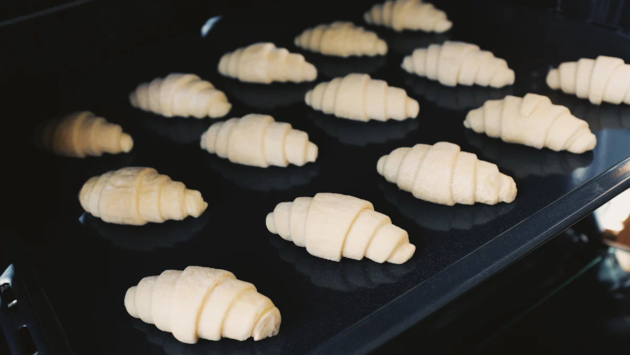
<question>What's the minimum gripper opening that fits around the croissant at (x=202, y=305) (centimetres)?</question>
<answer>5.2cm</answer>
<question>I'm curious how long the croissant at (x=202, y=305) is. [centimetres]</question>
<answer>10.5cm</answer>
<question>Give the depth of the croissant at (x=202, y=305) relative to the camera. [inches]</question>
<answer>20.2in</answer>
